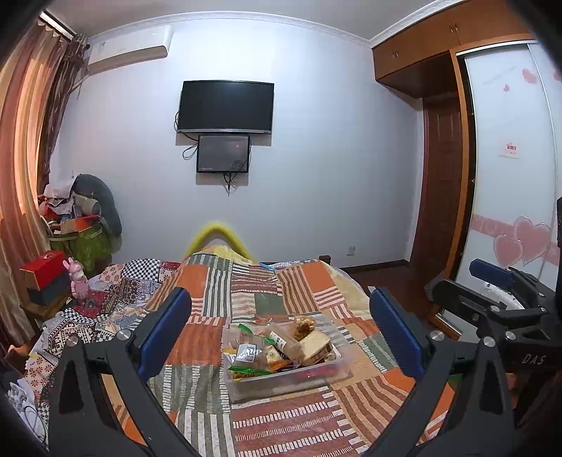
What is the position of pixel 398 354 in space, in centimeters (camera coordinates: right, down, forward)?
(6.6, 7.1, 9.3)

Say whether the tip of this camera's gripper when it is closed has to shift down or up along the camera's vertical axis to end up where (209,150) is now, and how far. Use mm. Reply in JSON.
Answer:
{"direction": "up", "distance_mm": 605}

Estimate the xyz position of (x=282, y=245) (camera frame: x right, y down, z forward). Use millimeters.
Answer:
(5, 154, 1893)

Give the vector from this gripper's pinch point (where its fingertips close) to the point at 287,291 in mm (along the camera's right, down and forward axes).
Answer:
(22, 218, 700)

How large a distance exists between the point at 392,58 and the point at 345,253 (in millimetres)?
2053

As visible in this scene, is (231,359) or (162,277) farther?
(162,277)

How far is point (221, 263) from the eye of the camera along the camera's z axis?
94.4 centimetres

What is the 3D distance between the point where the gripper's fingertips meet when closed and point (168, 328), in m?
0.072

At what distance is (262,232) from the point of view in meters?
1.812

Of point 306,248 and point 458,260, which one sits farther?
point 306,248

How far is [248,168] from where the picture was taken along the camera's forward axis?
159.5cm

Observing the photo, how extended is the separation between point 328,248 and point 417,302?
1.024 meters

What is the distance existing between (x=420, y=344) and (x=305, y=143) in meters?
1.809

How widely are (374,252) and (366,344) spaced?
193.4cm

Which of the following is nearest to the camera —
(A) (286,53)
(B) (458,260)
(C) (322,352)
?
(C) (322,352)

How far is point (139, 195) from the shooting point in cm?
145.9

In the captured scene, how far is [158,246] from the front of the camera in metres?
1.600

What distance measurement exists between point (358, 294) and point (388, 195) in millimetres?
1642

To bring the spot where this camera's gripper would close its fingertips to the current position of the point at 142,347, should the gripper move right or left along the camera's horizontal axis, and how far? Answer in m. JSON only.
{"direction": "left", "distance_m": 0.054}

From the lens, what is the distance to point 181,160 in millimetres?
1497

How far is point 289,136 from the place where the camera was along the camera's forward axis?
1666mm

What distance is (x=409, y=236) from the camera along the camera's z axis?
7.525 ft

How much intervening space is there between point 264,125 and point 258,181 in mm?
454

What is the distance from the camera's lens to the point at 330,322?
0.609 metres

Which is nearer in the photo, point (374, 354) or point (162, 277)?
point (374, 354)

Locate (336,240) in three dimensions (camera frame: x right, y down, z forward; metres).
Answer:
(0.528, 0.121, 2.031)

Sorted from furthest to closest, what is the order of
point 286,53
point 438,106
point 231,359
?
point 438,106
point 286,53
point 231,359
